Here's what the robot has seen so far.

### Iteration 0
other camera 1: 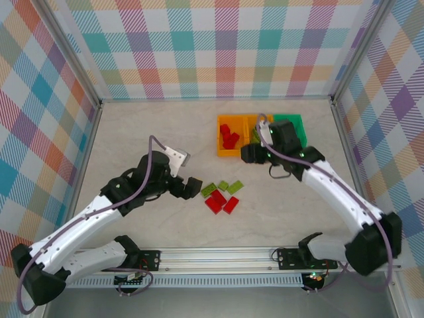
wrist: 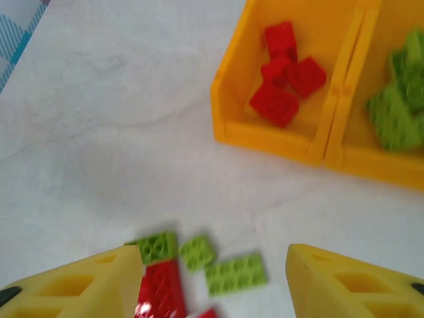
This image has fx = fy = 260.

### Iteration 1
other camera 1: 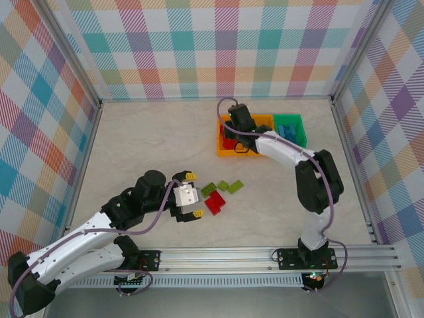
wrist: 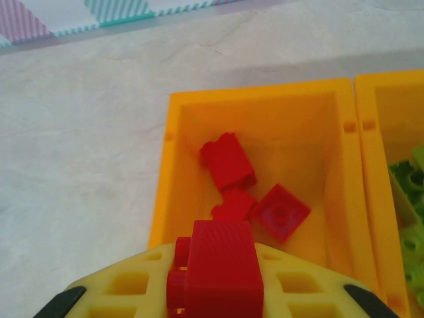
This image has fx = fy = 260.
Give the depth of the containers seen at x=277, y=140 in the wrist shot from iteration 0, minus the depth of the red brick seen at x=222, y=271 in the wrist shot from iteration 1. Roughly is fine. 198 mm
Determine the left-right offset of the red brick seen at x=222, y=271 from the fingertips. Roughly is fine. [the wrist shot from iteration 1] right by 2 mm
